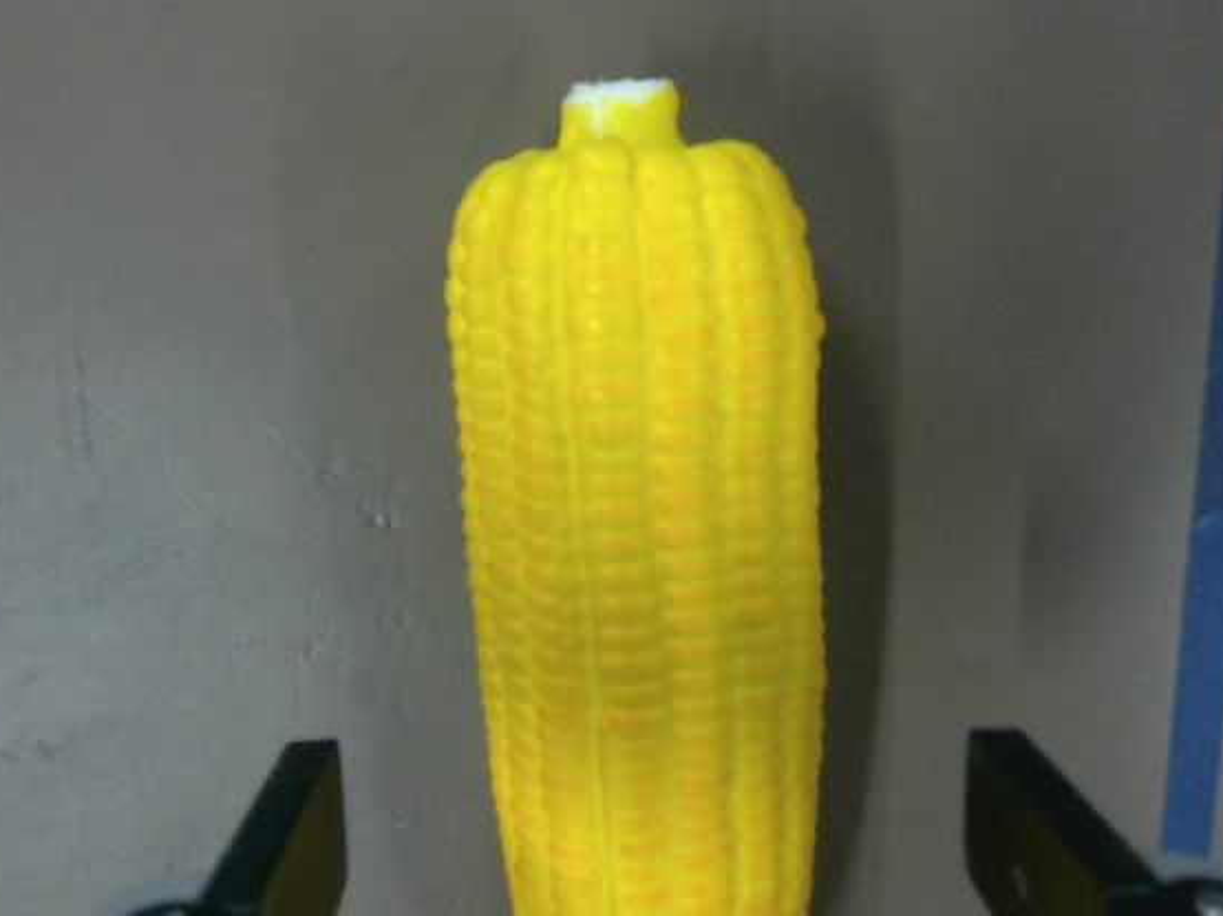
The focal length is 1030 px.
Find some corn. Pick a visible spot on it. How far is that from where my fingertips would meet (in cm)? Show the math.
Where the fingertips would meet: at (647, 759), depth ~ 16.0 cm
Corn: at (634, 296), depth ~ 12.2 cm
Forward = object depth - fingertip depth = 12.2 - 16.0 = -3.8 cm
Right of the fingertips ~ -0.4 cm
Down from the fingertips ~ -6.9 cm
Total distance = sqrt(forward**2 + right**2 + down**2) = sqrt((-3.8)**2 + (-0.4)**2 + (-6.9)**2) = 7.9 cm
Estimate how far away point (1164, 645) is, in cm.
18.0
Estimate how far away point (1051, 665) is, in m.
0.180
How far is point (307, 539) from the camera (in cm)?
17.2
